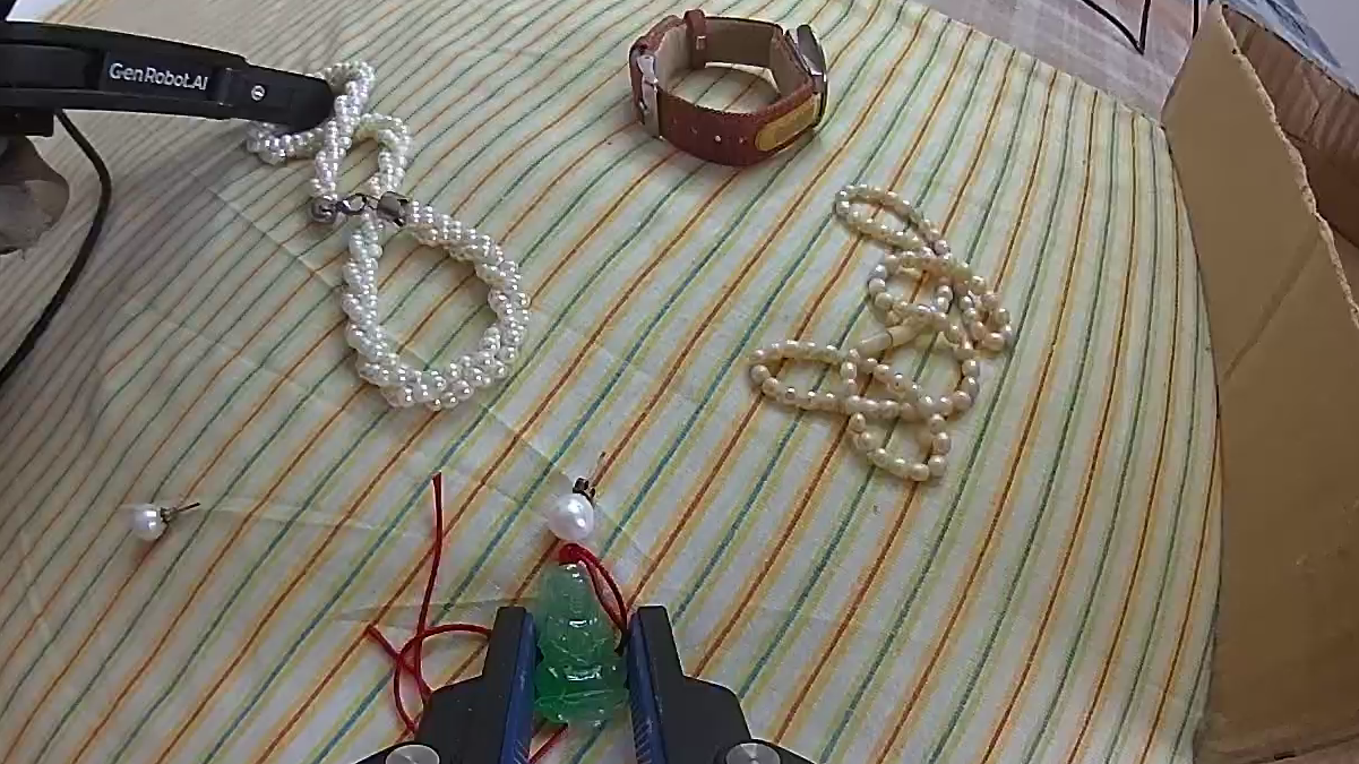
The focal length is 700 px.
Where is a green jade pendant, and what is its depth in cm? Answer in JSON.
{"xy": [579, 685], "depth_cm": 11.4}
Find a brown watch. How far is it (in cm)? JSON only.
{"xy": [693, 41], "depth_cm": 18.8}
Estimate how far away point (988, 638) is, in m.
0.111
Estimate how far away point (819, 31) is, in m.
0.205
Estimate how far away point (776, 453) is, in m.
0.132
